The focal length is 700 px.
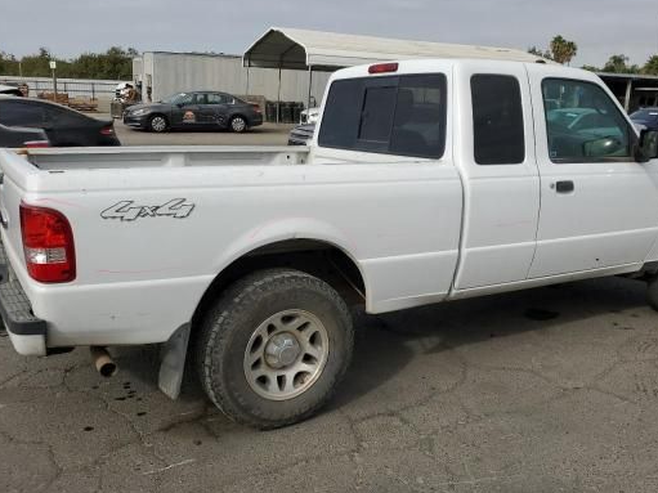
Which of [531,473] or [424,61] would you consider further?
[424,61]

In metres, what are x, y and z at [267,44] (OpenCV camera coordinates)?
(-2.64, -8.67, 30.03)

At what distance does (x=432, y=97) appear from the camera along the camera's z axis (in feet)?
13.5

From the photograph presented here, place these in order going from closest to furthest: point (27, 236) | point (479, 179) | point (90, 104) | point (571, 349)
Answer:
point (27, 236), point (479, 179), point (571, 349), point (90, 104)

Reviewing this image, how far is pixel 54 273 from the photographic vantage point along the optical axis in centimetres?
292

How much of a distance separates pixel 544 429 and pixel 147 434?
202 cm

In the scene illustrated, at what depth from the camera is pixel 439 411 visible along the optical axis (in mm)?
3802

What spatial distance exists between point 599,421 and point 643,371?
2.92 feet

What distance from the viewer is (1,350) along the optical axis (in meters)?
4.57

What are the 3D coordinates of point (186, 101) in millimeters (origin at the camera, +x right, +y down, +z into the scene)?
(-5249, -5354, 25886)

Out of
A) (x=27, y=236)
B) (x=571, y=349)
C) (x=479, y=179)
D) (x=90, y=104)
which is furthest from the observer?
(x=90, y=104)

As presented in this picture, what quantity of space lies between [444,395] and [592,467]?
0.99 m

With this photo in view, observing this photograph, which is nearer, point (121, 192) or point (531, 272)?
point (121, 192)

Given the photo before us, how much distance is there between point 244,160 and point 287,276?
2011mm

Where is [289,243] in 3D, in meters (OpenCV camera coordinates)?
(-0.20, -0.01, 3.50)

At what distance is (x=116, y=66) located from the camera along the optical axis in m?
67.3

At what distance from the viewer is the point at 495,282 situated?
416 cm

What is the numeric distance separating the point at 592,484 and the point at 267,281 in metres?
1.75

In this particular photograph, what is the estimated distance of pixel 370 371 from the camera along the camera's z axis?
4335 mm

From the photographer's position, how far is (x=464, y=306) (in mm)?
5658

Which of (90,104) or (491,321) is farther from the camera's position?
(90,104)

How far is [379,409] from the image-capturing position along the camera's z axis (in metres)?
3.82

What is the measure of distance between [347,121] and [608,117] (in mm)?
1772
